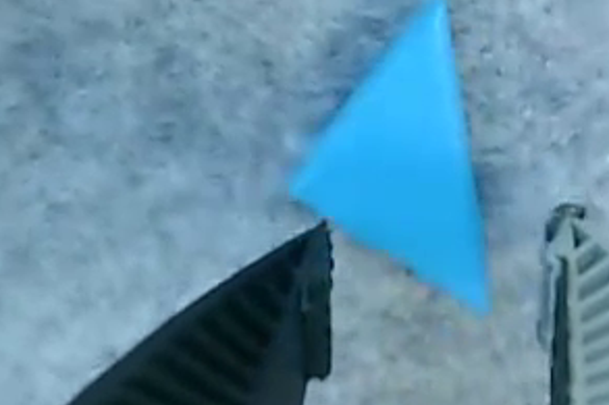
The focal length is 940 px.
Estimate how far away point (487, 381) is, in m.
0.147
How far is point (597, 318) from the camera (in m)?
0.104
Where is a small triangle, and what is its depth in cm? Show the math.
Position in the image: (395, 163)
Endpoints: (290, 179), (471, 152)
Size in pixels = √((471 - 290)² + (179 - 152)²) = 183 px
True size ≈ 2.5 cm
Distance from the camera = focal length × true size / size in pixels = 940 × 2.5 / 183 = 12.8 cm
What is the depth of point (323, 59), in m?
0.125
